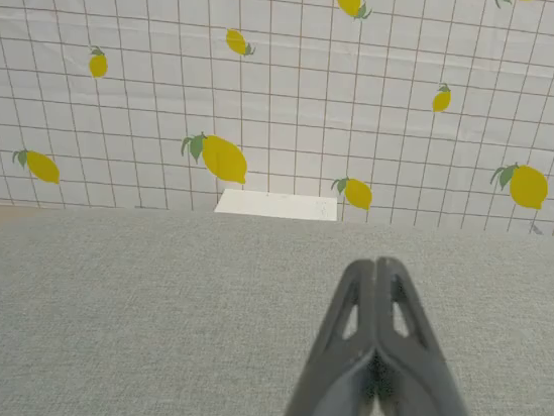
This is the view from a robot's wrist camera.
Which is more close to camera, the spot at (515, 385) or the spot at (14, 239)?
the spot at (515, 385)
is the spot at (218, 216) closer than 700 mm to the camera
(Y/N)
Y
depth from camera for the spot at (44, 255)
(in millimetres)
around 415 mm
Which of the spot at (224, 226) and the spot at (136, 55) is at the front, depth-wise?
the spot at (224, 226)
